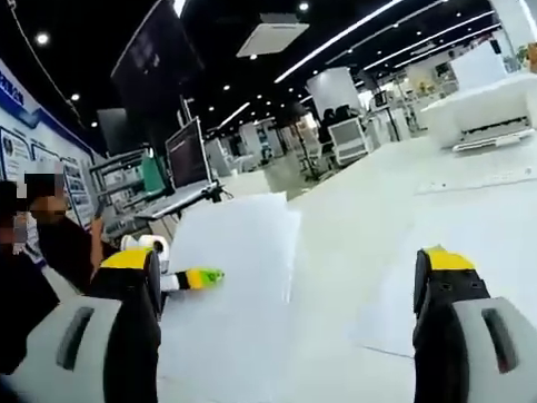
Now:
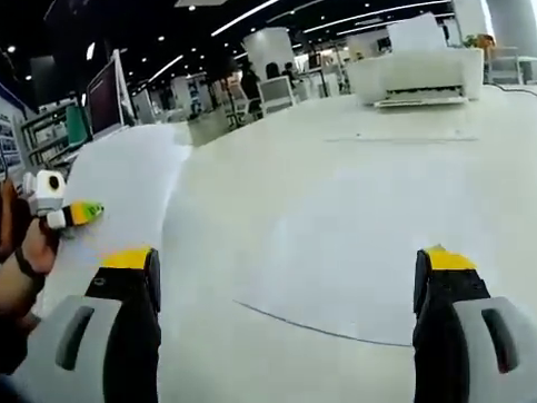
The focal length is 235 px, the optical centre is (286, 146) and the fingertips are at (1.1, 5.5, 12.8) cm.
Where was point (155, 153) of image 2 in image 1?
[268, 219]
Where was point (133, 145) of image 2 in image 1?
[247, 214]
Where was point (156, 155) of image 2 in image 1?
[270, 222]
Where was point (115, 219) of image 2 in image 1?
[231, 283]
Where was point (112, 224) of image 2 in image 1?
[229, 287]
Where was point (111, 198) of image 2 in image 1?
[228, 263]
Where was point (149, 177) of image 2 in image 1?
[269, 245]
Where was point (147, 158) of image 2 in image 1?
[260, 225]
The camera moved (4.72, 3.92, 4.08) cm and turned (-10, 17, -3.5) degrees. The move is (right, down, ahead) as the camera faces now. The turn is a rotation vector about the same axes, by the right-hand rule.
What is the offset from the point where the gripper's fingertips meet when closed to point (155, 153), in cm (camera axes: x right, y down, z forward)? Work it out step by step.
Match in image 1: (268, 219)
Lens distortion: too large to triangulate
Depth ≈ 26.4 cm
Right of the camera ≈ -16.6 cm
Down from the camera ≈ 0.8 cm
From the fingertips = (right, down, depth) − fingertips = (-16.6, 0.8, 26.4) − (1.1, 5.5, 12.8) = (-17.7, -4.7, 13.6) cm
Would closing now pinch that exact spot? no
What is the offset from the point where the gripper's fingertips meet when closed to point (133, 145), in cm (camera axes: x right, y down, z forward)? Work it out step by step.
Match in image 1: (247, 214)
Lens distortion: too large to triangulate
Depth ≈ 27.0 cm
Right of the camera ≈ -20.6 cm
Down from the camera ≈ -0.2 cm
From the fingertips = (right, down, depth) − fingertips = (-20.6, -0.2, 27.0) − (1.1, 5.5, 12.8) = (-21.7, -5.7, 14.2) cm
Would closing now pinch that exact spot? no
